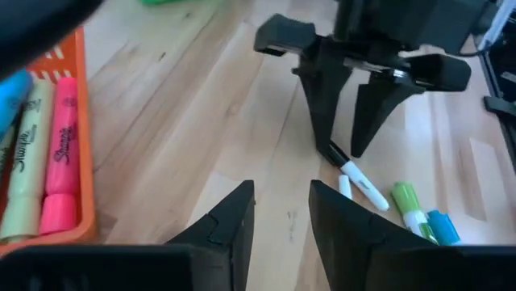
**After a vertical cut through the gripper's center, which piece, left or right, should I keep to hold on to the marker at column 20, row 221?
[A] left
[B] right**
[A]

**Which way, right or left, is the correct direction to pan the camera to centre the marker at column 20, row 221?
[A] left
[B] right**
[A]

